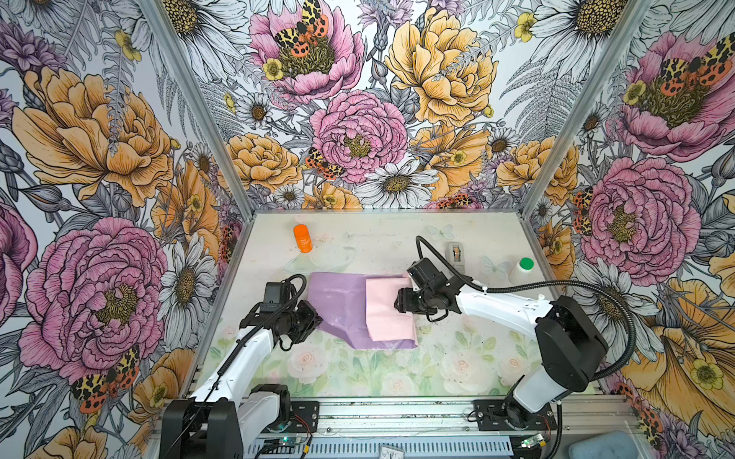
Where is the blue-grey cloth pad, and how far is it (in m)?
(614, 444), 0.686 m
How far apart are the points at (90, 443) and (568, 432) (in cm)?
106.4
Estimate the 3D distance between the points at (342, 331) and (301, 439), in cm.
29.0
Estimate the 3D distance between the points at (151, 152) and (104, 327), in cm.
42.2
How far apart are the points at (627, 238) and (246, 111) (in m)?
1.193
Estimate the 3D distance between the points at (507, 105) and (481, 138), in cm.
12.9
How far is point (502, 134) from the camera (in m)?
1.025
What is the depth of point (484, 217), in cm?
124.4
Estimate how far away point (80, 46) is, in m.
0.560
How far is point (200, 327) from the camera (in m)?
0.939
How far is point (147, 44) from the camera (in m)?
0.732
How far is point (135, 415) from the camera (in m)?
0.683
